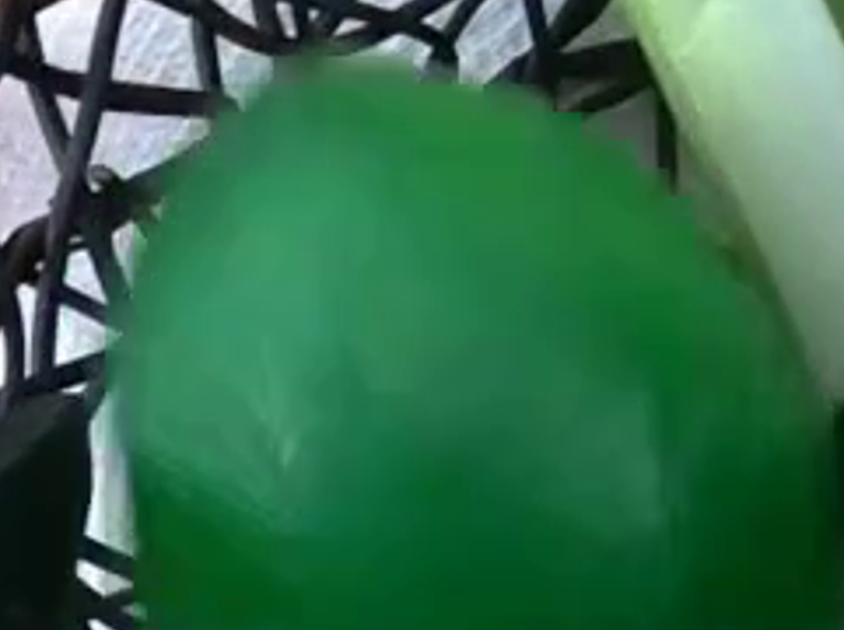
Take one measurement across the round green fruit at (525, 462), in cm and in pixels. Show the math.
Real span ≈ 6.1 cm
Edge pixels: (127, 462), (835, 462)
Apparent span = 835 - 127 = 708 px
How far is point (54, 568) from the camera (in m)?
0.10
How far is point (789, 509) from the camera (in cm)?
9.4
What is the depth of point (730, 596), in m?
0.09
